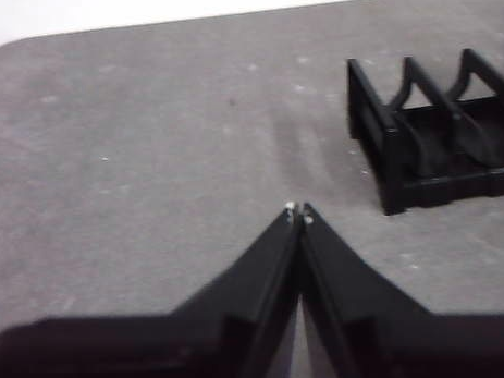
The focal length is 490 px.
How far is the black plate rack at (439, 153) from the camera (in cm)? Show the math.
Actual size ≈ 11.7 cm
Edges: (479, 55), (503, 194)
Size in pixels = √((503 − 479)² + (194 − 55)²) = 141 px
Depth = focal length × actual size / size in pixels = 490 × 11.7 / 141 = 40.7 cm
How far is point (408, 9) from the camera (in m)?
0.732
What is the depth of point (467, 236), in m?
0.353
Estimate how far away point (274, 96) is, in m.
0.546
